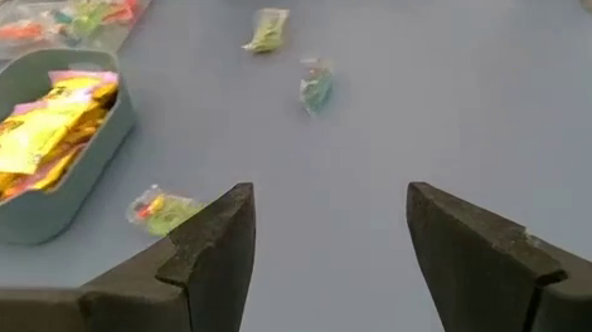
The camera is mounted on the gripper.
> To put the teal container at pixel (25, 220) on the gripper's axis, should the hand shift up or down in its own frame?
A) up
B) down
B
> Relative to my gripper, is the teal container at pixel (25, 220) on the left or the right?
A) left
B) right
A
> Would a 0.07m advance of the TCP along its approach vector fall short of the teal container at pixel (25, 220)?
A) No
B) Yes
B
